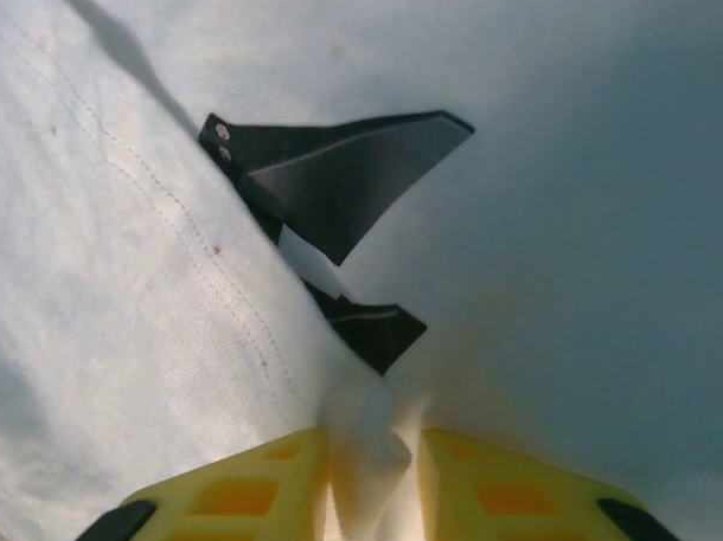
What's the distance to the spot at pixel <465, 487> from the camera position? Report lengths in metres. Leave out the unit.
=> 0.066
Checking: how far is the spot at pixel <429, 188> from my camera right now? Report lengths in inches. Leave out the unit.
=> 3.1
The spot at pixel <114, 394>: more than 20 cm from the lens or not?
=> no
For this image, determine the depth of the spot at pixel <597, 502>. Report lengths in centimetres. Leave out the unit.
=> 6.0
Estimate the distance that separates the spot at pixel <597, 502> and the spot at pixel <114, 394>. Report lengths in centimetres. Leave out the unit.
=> 12.9
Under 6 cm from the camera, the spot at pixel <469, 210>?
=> no
